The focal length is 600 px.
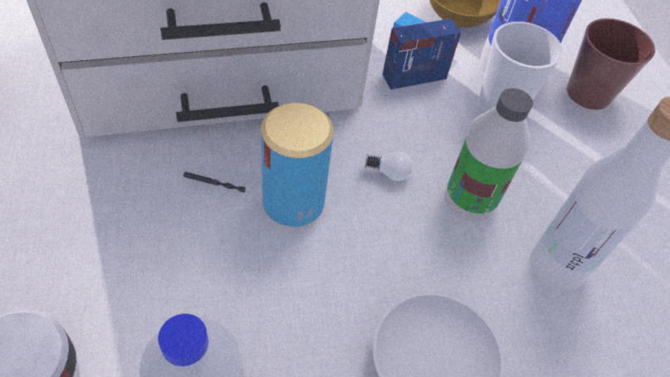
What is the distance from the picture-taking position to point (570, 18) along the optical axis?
699 mm

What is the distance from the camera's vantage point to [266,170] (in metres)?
0.564

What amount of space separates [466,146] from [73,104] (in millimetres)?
410

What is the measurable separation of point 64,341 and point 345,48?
1.274 ft

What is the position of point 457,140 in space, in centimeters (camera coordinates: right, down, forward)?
(14.6, -5.8, 71.4)

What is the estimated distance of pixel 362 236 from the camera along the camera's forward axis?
62.2 centimetres

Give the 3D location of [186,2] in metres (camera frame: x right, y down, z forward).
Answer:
(-0.136, -0.171, 0.549)

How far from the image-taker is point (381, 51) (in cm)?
79.7

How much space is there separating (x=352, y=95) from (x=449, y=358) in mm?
315

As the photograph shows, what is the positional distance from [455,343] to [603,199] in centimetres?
18.5

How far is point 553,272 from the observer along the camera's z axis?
58.9 centimetres

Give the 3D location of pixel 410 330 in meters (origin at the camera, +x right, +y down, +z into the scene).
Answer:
(0.071, 0.133, 0.559)

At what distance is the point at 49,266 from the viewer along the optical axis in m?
0.572

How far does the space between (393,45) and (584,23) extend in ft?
1.119

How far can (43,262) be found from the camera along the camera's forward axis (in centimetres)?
57.4

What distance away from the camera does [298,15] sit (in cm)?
58.9

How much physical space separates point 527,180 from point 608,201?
193 millimetres

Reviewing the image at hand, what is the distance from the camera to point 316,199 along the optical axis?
591 millimetres
